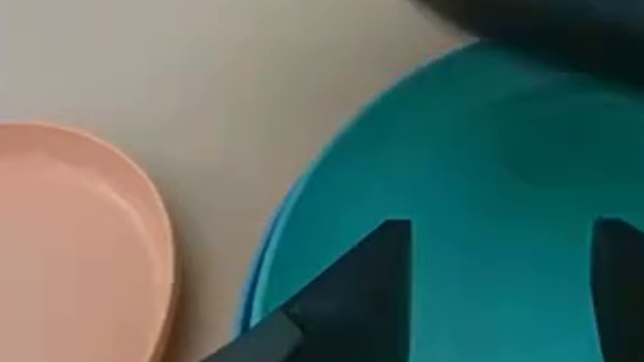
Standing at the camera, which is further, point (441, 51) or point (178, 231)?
point (441, 51)

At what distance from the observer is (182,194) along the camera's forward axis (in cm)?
29.1

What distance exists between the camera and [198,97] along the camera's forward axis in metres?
0.33

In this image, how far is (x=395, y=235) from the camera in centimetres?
9.8

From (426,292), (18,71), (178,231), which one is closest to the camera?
(426,292)

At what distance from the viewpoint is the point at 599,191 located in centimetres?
24.5

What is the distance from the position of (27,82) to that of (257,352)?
32.2 cm

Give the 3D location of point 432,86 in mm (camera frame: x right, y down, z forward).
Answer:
(40, -34, 253)

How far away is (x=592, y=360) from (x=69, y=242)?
0.19 m

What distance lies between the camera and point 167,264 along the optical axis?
0.839 ft

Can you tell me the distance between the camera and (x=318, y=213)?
228mm

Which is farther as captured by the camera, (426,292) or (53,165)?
(53,165)

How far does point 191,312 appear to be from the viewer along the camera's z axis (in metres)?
0.25

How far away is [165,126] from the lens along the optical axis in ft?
1.05

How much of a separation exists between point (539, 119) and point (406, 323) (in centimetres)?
18.0

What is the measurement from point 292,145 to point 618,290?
21.9cm

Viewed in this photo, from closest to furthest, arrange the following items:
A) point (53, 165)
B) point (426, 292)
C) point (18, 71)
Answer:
point (426, 292), point (53, 165), point (18, 71)

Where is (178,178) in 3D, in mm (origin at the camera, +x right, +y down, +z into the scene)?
(-56, -2, 297)

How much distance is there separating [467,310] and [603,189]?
0.07 metres

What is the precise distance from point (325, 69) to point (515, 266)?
0.14m

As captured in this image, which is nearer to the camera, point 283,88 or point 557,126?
point 557,126

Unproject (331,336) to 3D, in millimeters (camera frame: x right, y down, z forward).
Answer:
(1, 15, 70)

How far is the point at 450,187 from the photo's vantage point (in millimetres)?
246
